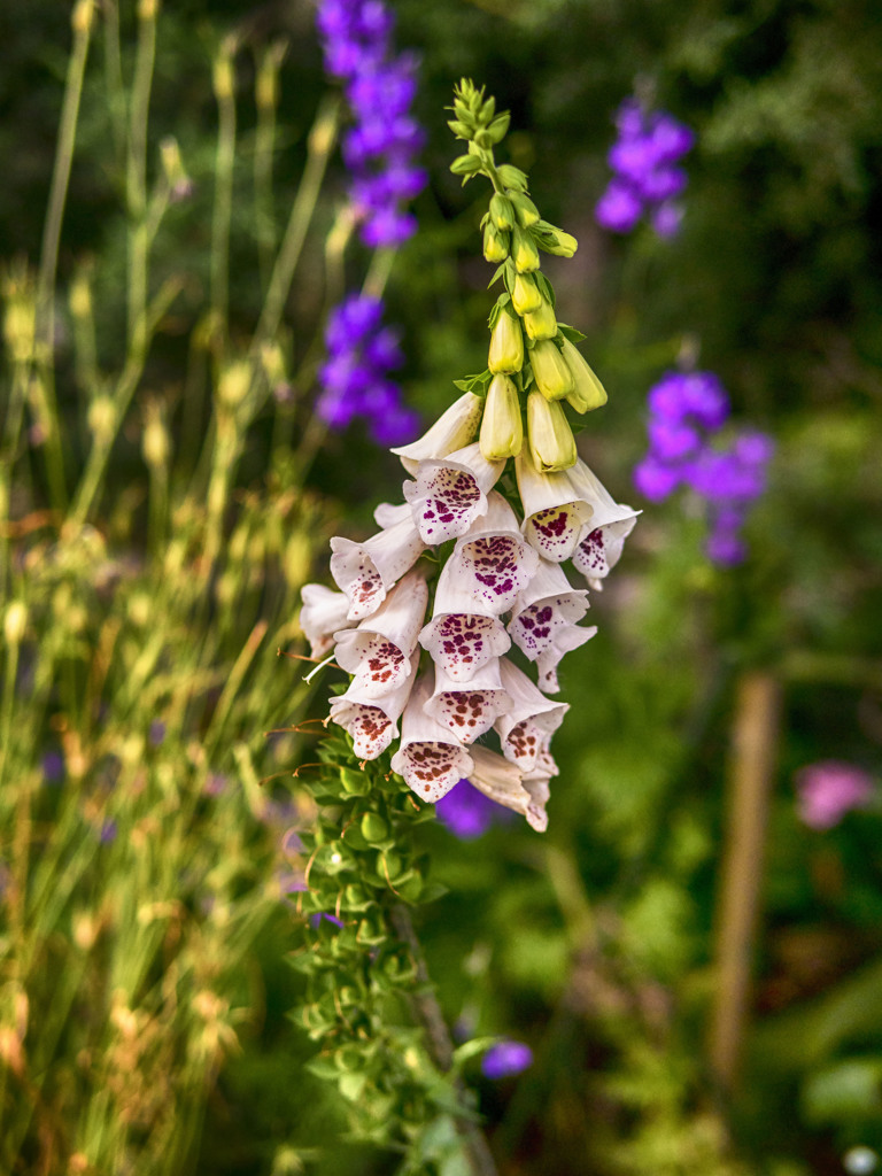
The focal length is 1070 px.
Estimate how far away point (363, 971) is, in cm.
34.2
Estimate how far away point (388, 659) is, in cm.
31.0
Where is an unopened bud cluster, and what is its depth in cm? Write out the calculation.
Location: (523, 309)
Endpoints: (466, 80), (550, 472)
Apparent size = √((550 - 466)² + (472 - 80)²) = 401 px
Actual size ≈ 11.0 cm
Distance = focal length · actual size / apparent size = 1070 · 11.0 / 401 = 29.4 cm
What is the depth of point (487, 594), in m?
0.30
